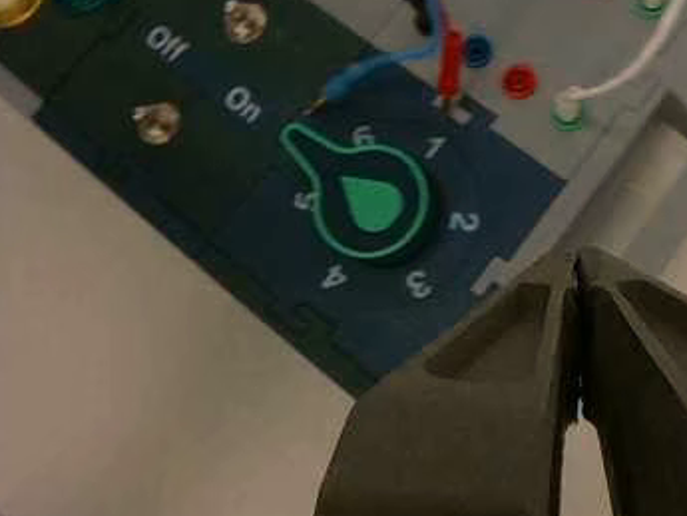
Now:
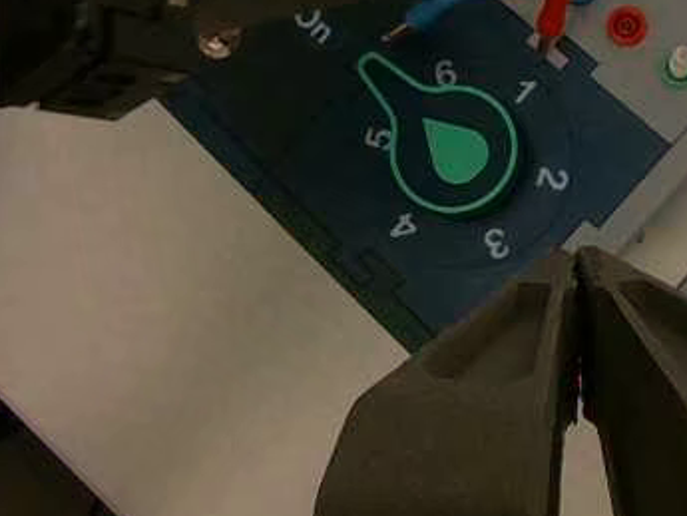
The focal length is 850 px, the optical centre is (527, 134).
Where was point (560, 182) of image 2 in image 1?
[471, 224]
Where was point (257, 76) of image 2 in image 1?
[196, 157]
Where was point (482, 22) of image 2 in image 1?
[393, 89]
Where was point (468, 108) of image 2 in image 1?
[382, 164]
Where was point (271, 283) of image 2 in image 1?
[225, 354]
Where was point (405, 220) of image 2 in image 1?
[335, 271]
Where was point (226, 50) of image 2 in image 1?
[165, 136]
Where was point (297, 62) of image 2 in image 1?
[232, 142]
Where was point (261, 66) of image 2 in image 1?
[199, 148]
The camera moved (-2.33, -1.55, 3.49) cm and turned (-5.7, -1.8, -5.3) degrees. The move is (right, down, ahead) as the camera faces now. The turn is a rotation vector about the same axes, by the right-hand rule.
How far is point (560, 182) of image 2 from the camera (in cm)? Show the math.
Match in image 1: (471, 224)
Lens distortion: small
Corrected for the turn = (471, 224) rotated by (5.7, 1.8, 5.3) degrees = (494, 135)
Shift in x = 494 − 560 = -66 px
Pixels from centre = 494 − 527 = -33 px
Depth = (focal length × move right − pixels from centre × move ahead) ÷ shift = (850 × (-2.33) − (-33) × 3.49) ÷ (-66) = (-1980.5 − (-115.17)) ÷ (-66) = -1865.33 ÷ (-66) = 28.3 cm
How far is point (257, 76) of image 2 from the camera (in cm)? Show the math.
Match in image 1: (196, 157)
Lens distortion: small
Corrected for the turn = (196, 157) rotated by (5.7, 1.8, 5.3) degrees = (228, 43)
Shift in y = 43 − 76 = -33 px
Pixels from centre = 43 − 134 = -91 px
Depth = (focal length × move down − pixels from centre × move ahead) ÷ shift = (850 × (-1.55) − (-91) × 3.49) ÷ (-33) = (-1317.5 − (-317.59)) ÷ (-33) = -999.91 ÷ (-33) = 30.3 cm
